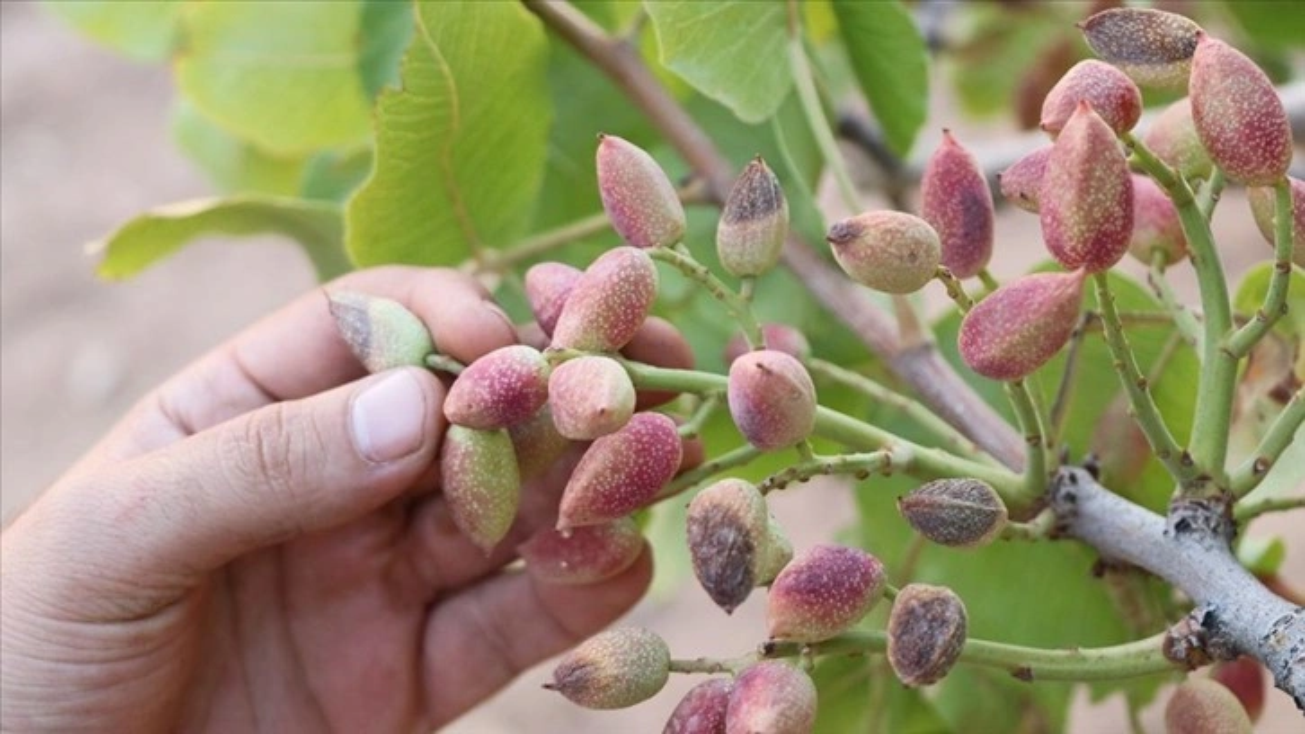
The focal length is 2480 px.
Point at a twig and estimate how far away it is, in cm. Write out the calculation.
Position in the image: (1138, 387)
Opposite edges: (1093, 276), (1178, 479)
Size in the image = √((1178 - 1093)² + (479 - 276)²) = 220 px
Actual size ≈ 2.9 cm
Depth = focal length × actual size / size in the image = 2480 × 2.9 / 220 = 32.7 cm
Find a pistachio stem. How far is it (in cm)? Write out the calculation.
Position in the image: (1012, 655)
Opposite edges: (764, 644), (1174, 666)
Size in the image = √((1174 - 764)² + (666 - 644)²) = 411 px
Actual size ≈ 5.4 cm
Depth = focal length × actual size / size in the image = 2480 × 5.4 / 411 = 32.6 cm
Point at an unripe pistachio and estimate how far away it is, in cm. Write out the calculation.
Position in the image: (1086, 195)
Opposite edges: (1086, 103), (1090, 272)
Size in the image = √((1090 - 1086)² + (272 - 103)²) = 169 px
Actual size ≈ 2.1 cm
Depth = focal length × actual size / size in the image = 2480 × 2.1 / 169 = 30.8 cm
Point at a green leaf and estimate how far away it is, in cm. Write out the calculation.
Position in the image: (225, 222)
Opposite edges: (92, 243), (342, 223)
Size in the image = √((342 - 92)² + (243 - 223)²) = 251 px
Actual size ≈ 4.6 cm
Depth = focal length × actual size / size in the image = 2480 × 4.6 / 251 = 45.5 cm
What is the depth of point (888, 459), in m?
0.338
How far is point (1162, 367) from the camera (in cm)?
41.2
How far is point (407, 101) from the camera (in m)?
0.408
